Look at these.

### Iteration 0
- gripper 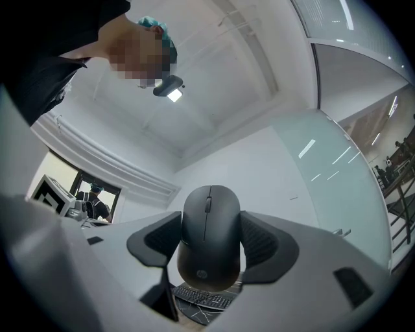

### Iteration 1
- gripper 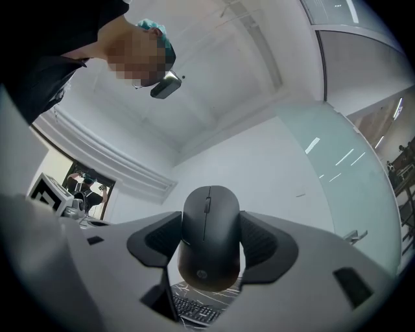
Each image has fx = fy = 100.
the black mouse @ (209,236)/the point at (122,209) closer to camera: The black mouse @ (209,236)
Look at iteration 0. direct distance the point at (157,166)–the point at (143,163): 0.33 m
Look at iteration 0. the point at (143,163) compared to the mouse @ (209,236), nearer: The mouse @ (209,236)
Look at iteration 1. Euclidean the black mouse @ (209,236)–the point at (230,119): 2.10 m
